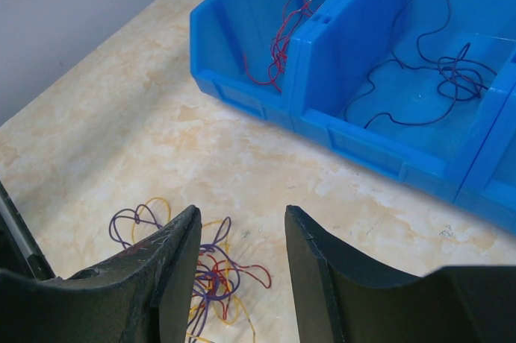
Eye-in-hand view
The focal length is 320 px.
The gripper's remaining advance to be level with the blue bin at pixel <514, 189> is 4.3 cm.
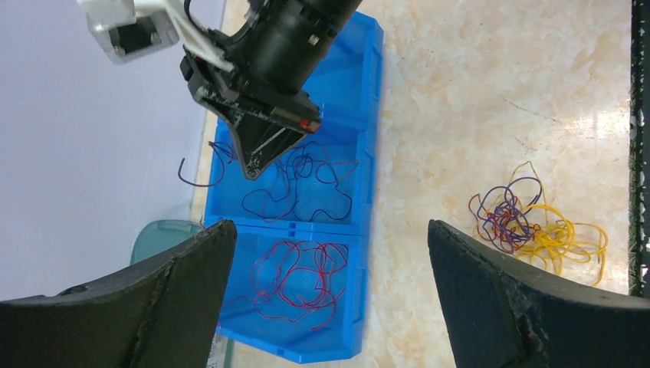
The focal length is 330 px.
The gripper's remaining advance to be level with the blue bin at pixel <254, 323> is 7.2 cm.
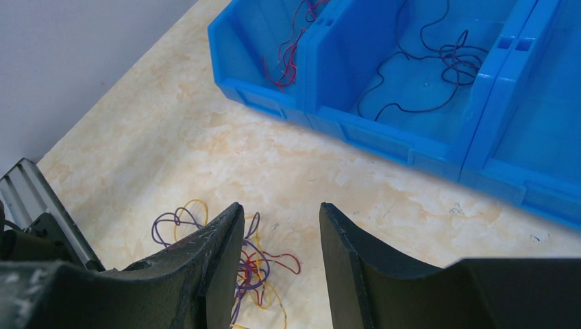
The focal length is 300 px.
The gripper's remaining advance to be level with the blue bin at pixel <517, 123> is 12.8 cm.
